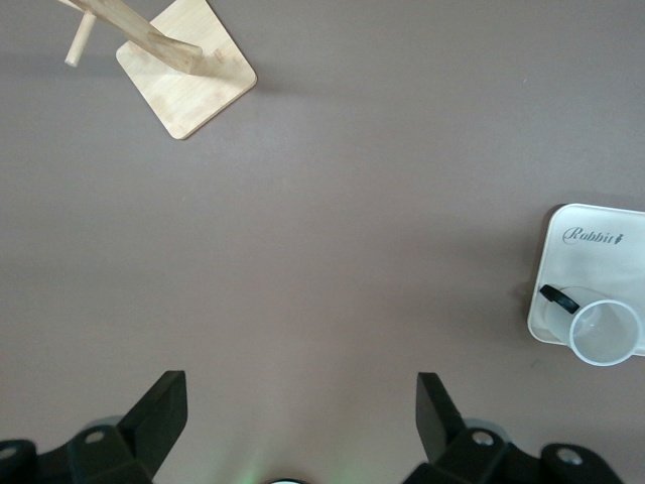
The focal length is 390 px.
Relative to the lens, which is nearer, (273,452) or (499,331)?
(499,331)

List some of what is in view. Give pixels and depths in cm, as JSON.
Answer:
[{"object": "tray", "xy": [595, 252], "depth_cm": 59.3}]

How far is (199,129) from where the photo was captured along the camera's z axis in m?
0.603

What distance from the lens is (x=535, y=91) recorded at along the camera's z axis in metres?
0.566

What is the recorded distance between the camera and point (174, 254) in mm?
636

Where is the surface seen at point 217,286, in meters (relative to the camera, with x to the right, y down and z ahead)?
(-0.178, 0.066, 0.639)

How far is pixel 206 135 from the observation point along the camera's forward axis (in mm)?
604

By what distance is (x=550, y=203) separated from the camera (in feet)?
1.931

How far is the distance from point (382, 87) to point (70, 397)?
2.446 feet

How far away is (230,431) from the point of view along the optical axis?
0.678 m

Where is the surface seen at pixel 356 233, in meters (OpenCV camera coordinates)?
(0.048, -0.020, 0.613)

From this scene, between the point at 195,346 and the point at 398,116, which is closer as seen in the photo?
the point at 398,116

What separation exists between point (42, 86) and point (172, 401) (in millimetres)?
682

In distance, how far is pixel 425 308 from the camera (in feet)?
2.047

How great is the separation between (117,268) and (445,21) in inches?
25.14

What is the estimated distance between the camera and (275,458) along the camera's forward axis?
68.1 cm

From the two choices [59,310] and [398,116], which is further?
[59,310]

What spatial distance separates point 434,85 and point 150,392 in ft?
1.874
